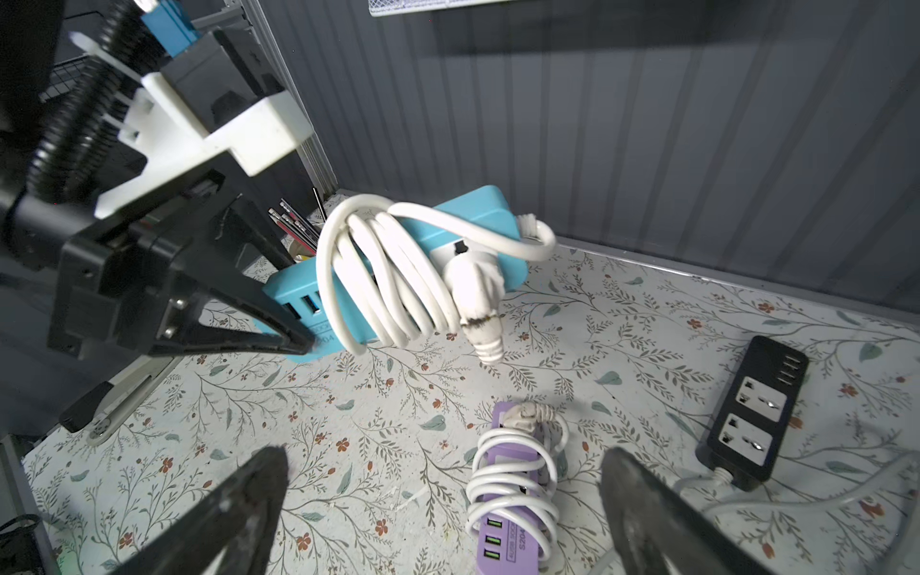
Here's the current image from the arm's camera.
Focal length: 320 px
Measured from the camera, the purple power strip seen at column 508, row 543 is 265 mm away.
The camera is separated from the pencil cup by 529 mm.
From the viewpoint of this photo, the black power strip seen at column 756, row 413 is 324 mm away.
